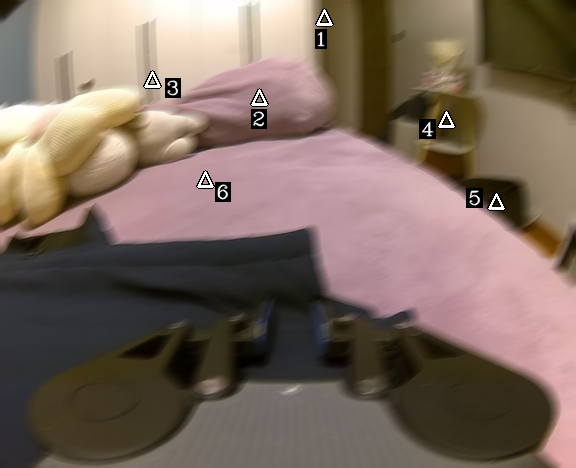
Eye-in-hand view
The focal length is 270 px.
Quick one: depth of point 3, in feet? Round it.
5 feet
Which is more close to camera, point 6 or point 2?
point 6
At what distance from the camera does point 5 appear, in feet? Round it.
4 feet
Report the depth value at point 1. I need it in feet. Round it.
8 feet
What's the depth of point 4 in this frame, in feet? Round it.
5 feet
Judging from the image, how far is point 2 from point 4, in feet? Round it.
6 feet
